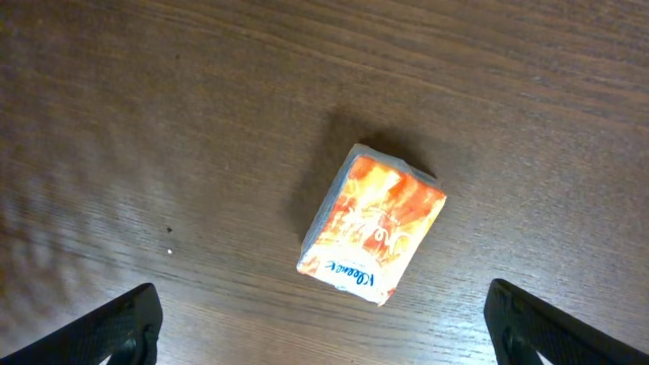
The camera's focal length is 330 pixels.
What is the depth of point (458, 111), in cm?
17.2
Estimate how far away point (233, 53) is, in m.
0.18
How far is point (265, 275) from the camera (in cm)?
21.6
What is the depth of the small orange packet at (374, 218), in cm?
18.1
